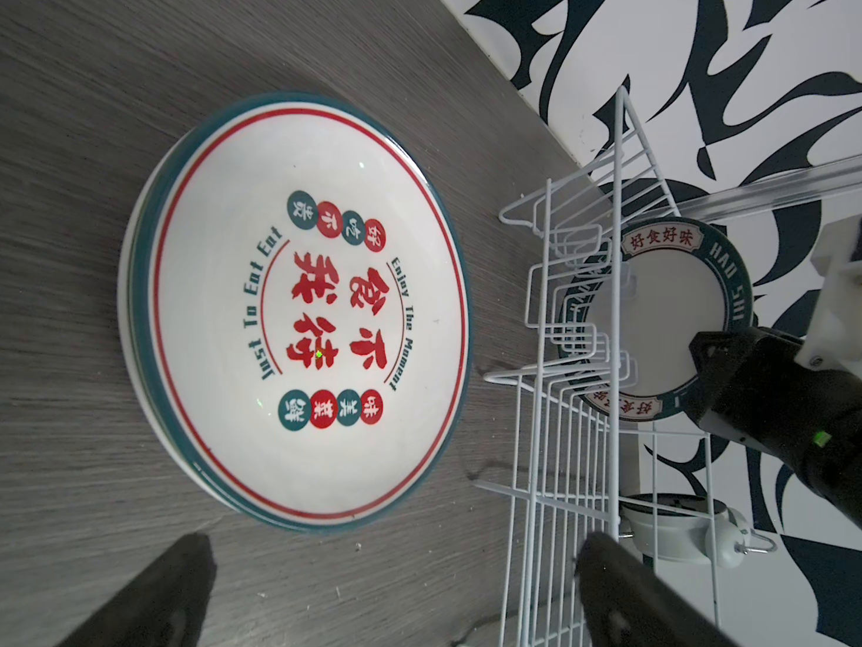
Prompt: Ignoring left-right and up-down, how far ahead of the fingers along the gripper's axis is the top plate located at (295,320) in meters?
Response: About 0.121 m

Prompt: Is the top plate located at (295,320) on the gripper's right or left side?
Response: Left

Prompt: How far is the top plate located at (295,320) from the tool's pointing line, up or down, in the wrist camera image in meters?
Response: Up: 0.003 m

